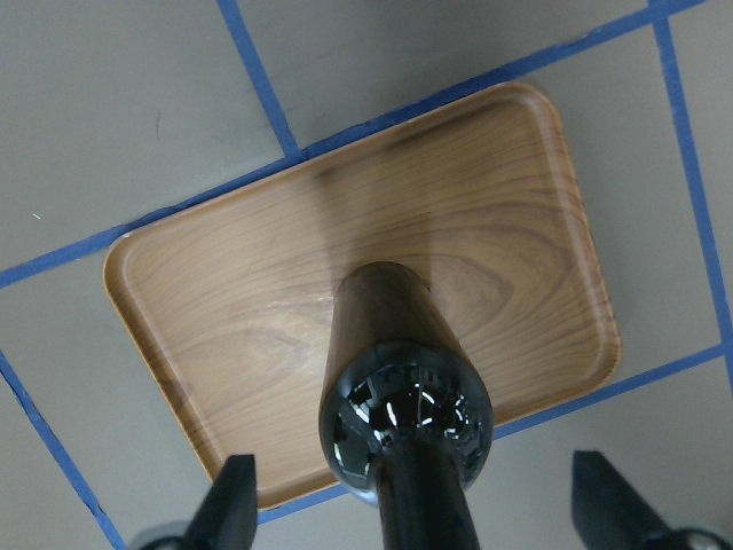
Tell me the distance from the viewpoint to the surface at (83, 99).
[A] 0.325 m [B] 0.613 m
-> A
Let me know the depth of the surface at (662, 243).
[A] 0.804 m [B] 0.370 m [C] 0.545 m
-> B
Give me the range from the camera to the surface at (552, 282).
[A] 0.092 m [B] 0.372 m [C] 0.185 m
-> B
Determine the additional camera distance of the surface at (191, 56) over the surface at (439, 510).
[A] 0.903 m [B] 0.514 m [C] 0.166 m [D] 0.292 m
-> C
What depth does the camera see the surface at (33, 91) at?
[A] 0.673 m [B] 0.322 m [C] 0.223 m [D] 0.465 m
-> B
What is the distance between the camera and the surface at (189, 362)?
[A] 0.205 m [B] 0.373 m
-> B
